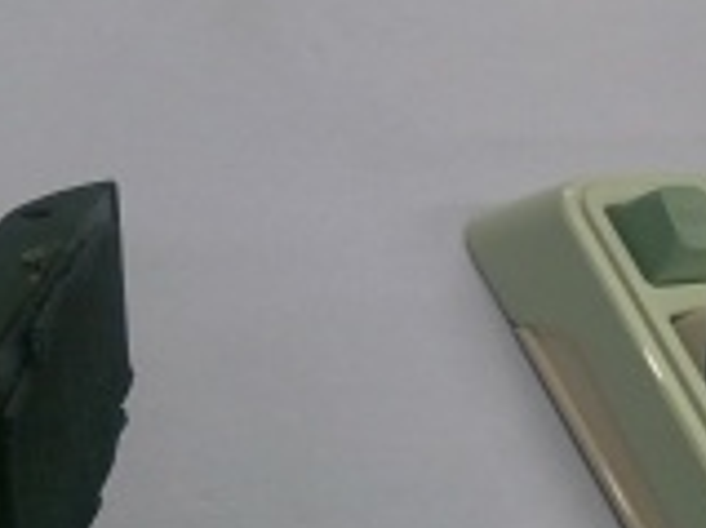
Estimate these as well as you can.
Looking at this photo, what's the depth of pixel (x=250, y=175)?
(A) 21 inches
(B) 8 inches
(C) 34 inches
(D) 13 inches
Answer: B
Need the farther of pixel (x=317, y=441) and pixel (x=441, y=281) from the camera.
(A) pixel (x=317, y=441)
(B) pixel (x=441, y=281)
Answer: B
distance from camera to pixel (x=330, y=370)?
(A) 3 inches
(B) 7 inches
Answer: B
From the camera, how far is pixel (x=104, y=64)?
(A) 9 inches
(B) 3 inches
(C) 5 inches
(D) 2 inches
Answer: A
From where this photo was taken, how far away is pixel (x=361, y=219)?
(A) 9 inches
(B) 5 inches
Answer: A
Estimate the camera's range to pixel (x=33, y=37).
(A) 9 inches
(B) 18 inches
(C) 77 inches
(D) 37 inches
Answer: A
